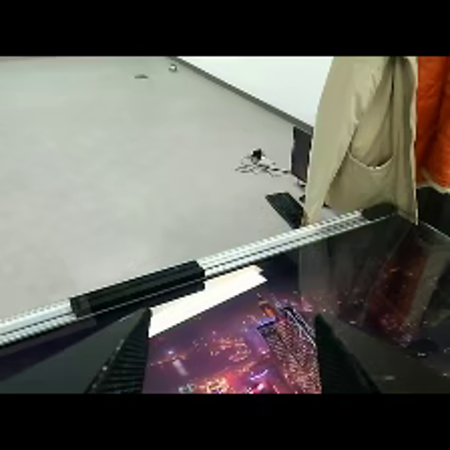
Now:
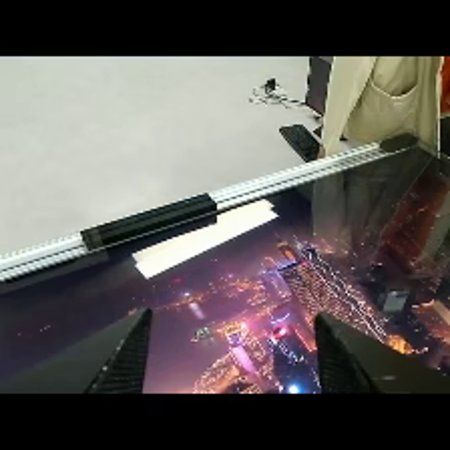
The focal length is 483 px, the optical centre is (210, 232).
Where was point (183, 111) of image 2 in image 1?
[173, 180]
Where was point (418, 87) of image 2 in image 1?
[394, 159]
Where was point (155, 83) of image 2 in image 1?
[146, 154]
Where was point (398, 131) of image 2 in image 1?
[377, 200]
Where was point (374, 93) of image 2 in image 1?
[353, 164]
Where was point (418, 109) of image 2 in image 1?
[395, 179]
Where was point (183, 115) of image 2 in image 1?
[173, 184]
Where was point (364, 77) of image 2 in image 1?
[343, 150]
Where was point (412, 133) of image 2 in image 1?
[391, 202]
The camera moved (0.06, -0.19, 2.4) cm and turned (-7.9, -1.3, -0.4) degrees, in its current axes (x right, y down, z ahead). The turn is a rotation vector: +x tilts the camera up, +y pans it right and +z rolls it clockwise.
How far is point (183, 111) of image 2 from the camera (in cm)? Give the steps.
Match in image 1: (173, 180)
Lens distortion: small
Corrected for the turn = (173, 180) rotated by (7.9, 1.3, 0.4) degrees = (184, 111)
Shift in x = 184 - 183 = 1 px, too small to triangulate
Depth ≈ 228.2 cm
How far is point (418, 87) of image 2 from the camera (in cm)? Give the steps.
Match in image 1: (394, 159)
Lens distortion: small
Corrected for the turn = (394, 159) rotated by (7.9, 1.3, 0.4) degrees = (413, 89)
Shift in x = 413 - 418 = -5 px, too small to triangulate
Depth ≈ 99.2 cm
